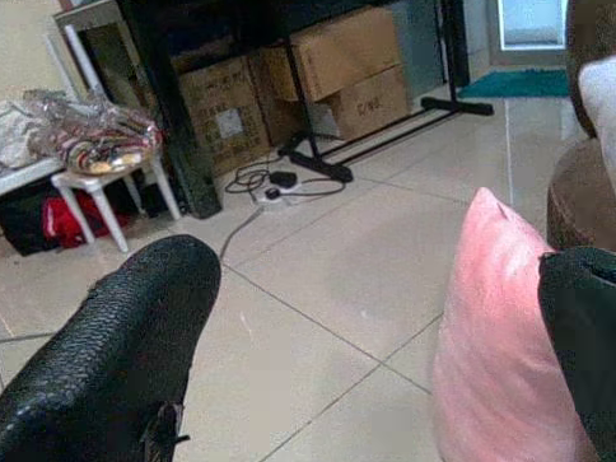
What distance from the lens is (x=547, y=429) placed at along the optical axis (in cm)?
48.2

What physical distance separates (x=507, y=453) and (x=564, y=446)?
0.067m

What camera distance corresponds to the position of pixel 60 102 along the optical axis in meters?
1.488

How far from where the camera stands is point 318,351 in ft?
3.270

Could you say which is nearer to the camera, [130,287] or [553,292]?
[130,287]

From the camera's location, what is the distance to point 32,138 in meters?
1.729

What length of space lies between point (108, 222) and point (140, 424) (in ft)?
5.182

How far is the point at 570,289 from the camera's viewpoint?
0.290 feet

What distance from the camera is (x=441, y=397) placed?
2.169 feet

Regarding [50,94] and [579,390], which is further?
[50,94]

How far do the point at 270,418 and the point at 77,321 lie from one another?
0.876 meters

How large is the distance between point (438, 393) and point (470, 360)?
0.137 meters

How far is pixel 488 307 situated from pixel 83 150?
50.80 inches

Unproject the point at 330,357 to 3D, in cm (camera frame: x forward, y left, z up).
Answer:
(97.8, -4.4, -23.6)

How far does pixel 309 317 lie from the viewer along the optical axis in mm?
1093

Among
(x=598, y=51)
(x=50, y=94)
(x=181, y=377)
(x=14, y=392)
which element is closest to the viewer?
(x=14, y=392)

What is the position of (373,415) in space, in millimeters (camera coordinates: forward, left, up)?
(837, -107, -298)

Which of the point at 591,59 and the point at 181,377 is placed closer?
the point at 181,377

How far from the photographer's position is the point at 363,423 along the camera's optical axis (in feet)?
2.713

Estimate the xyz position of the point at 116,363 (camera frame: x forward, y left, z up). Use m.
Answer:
(0.067, 0.024, -0.017)

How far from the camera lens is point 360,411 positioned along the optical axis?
2.783ft

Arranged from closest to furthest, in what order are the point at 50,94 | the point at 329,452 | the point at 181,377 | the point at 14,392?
the point at 14,392 < the point at 181,377 < the point at 329,452 < the point at 50,94

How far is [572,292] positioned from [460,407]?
1.856 ft
